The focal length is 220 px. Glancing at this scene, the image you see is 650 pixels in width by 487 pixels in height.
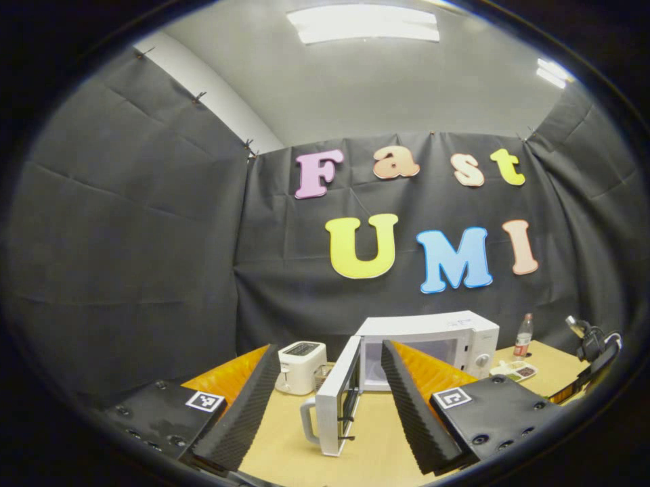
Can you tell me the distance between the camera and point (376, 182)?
107.4cm

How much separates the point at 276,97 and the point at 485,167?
7.628 feet

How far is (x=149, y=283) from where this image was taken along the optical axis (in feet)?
1.982

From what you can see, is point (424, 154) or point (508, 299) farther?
point (424, 154)

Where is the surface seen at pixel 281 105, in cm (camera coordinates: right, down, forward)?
(-53.1, -190.1, 208.8)

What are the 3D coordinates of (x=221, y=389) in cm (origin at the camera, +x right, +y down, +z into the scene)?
(-5.3, 8.3, 7.5)

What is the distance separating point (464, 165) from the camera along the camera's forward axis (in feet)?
3.165

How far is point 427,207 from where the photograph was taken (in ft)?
3.172

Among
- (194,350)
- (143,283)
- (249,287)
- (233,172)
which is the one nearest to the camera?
(143,283)

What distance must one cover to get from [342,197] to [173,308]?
3.252ft

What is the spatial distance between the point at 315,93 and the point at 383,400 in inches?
113.03

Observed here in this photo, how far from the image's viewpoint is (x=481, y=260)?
829 millimetres

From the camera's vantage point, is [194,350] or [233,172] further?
[233,172]

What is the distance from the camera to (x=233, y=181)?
3.824 feet

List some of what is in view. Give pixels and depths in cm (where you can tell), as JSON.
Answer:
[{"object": "small white toaster", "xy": [301, 366], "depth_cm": 55.6}, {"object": "shallow white divided tray", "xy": [513, 369]}, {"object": "pale wood-grain counter", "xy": [374, 450]}, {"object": "microwave oven", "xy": [435, 338], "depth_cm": 49.4}, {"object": "slim clear bottle", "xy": [523, 335]}]

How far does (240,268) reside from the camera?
1.072 meters

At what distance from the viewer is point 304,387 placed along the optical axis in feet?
1.777

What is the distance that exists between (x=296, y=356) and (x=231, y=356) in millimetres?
514
